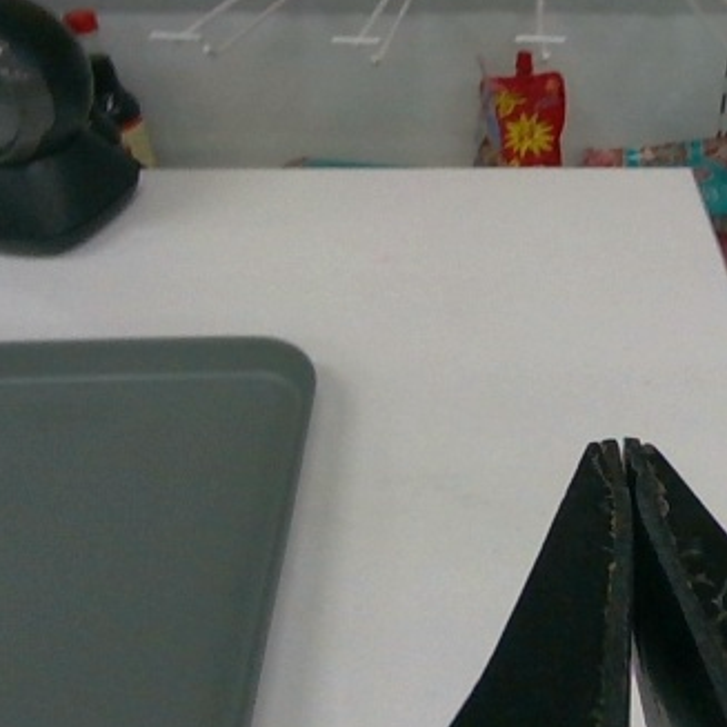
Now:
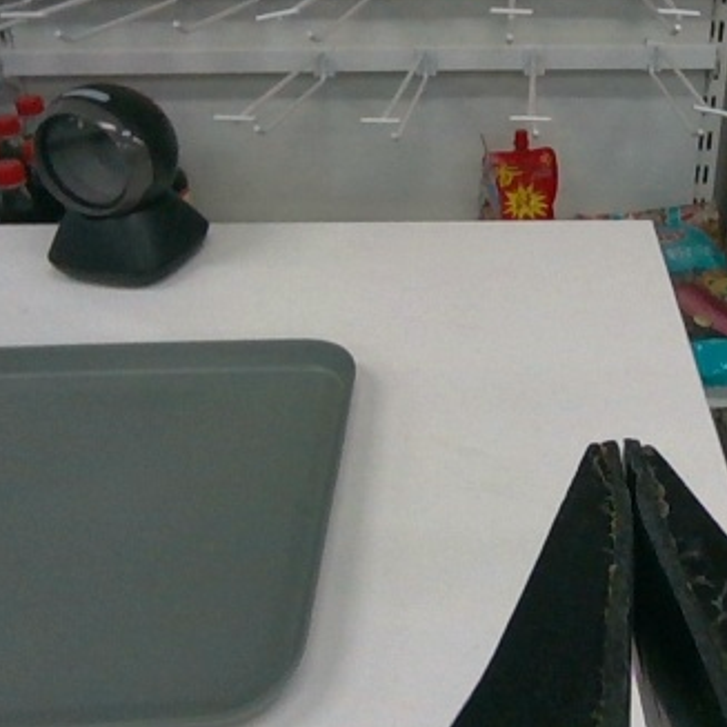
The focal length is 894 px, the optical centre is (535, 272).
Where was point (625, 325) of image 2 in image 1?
[664, 311]
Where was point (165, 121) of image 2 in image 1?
[70, 42]
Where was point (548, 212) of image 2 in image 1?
[554, 146]
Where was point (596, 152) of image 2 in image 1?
[609, 77]
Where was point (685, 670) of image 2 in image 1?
on the gripper
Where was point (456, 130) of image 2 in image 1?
[449, 50]
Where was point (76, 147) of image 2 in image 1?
out of view
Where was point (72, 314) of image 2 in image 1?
out of view
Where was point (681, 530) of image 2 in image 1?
on the gripper
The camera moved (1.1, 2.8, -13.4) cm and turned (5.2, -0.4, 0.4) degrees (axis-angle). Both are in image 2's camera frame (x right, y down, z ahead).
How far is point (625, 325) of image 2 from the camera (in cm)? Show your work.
Same point in image 1: (664, 311)
Lens distortion: small
Corrected for the turn = (664, 311) rotated by (-5.2, 0.4, -0.4) degrees = (672, 392)
Disparity in y = 392 − 325 = 67 px
Pixels from centre = 392 − 272 = 120 px
Depth = (focal length × move down − pixels from centre × move ahead) / disparity = (894 × 2.8 − 120 × (-13.4)) / 67 = (2503.2 − (-1608)) / 67 = 4111.2 / 67 = 61.4 cm
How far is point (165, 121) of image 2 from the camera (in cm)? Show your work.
Same point in image 1: (70, 42)
Lens distortion: small
Corrected for the turn = (70, 42) rotated by (-5.2, 0.4, -0.4) degrees = (85, 131)
Disparity in x = 85 − 165 = -80 px
Pixels from centre = 85 − 535 = -450 px
Depth = (focal length × move right − pixels from centre × move ahead) / disparity = (894 × 1.1 − (-450) × (-13.4)) / (-80) = (983.4 − 6030) / (-80) = -5046.6 / (-80) = 63.1 cm
